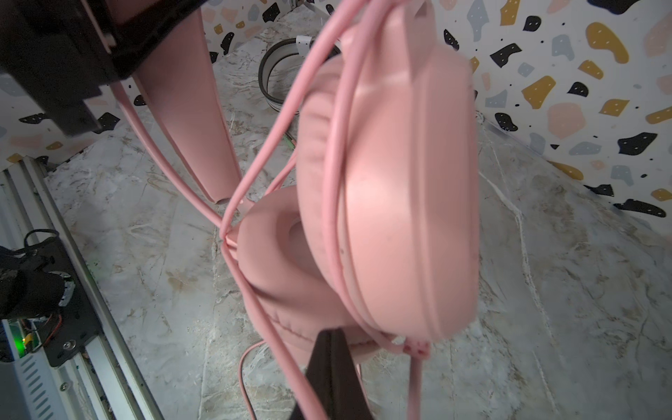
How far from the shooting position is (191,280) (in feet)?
1.271

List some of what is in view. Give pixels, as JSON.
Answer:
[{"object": "pink headset", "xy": [400, 181]}]

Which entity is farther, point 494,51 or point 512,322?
point 494,51

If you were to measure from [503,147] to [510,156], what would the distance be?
0.070ft

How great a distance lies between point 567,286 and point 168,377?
0.611 meters

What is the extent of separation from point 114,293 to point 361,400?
49.4cm

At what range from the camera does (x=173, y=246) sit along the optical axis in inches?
16.09

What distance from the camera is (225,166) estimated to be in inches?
6.84

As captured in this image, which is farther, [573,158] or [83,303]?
[573,158]

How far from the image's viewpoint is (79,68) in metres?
0.096

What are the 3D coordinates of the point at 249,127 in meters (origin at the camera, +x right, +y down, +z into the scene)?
(-0.171, -0.159, 0.495)

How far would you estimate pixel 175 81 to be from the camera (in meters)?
0.149

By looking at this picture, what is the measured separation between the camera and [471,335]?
34.3 cm

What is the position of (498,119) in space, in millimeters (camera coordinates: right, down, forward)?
(347, -172, 487)

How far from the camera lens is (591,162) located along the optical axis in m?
0.413

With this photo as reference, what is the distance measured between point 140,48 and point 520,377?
0.511 metres

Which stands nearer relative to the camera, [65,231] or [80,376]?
[80,376]

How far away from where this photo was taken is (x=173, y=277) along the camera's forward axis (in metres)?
0.391
